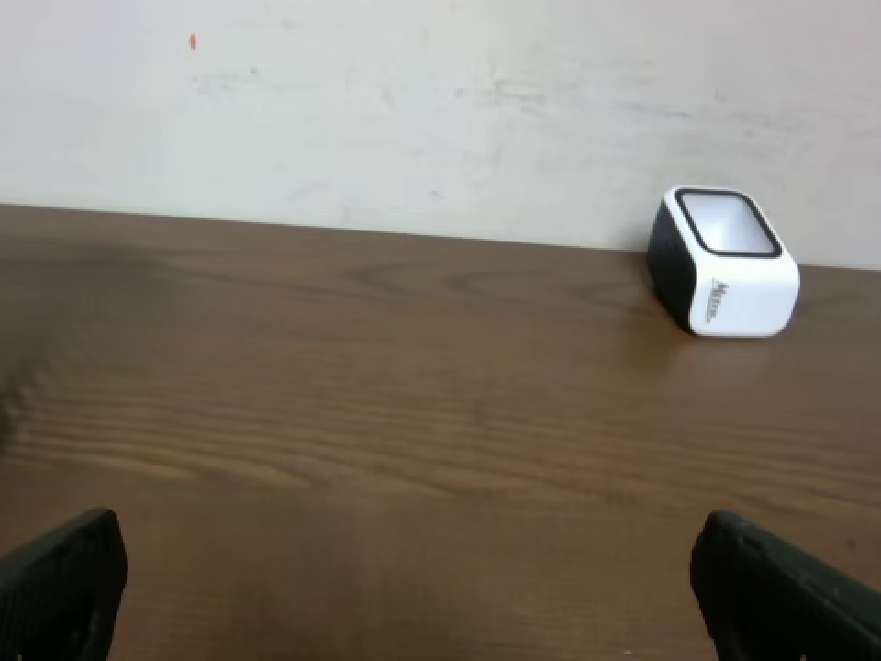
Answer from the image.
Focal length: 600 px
The forward distance from the fingertips along the gripper's pointing direction to the white barcode scanner is three hundred sixty-two millimetres.
Laterally, the white barcode scanner lies away from the gripper tips by two hundred forty-four millimetres right.
